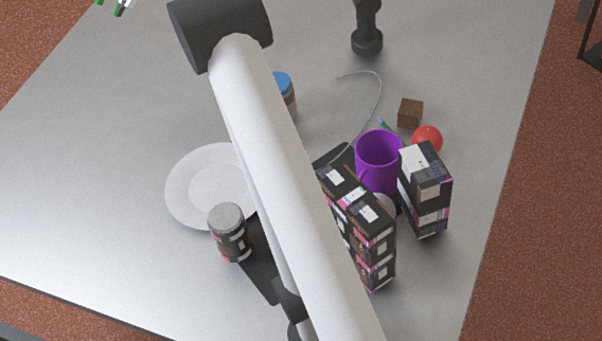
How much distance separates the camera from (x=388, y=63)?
153.1 centimetres

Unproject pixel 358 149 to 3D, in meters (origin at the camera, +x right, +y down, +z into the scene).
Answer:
(0.114, -0.041, 1.292)

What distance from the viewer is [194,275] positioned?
49.80 inches

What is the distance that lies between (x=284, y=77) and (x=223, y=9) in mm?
753

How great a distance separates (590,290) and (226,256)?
1219 millimetres

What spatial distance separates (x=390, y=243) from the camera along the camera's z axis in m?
1.10

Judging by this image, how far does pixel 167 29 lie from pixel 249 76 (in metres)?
1.11

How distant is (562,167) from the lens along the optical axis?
2176 millimetres

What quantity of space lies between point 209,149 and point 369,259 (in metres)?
0.49

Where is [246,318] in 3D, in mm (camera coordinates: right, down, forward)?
(-99, 268, 1202)

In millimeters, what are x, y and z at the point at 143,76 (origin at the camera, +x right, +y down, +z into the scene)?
(-375, -224, 1592)

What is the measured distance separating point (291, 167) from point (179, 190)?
0.78 m

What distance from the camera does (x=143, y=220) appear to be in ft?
4.43

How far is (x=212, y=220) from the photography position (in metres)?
1.18

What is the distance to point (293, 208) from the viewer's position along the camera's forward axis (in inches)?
24.33

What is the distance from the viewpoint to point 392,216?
3.438ft

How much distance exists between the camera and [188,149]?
1.45 meters
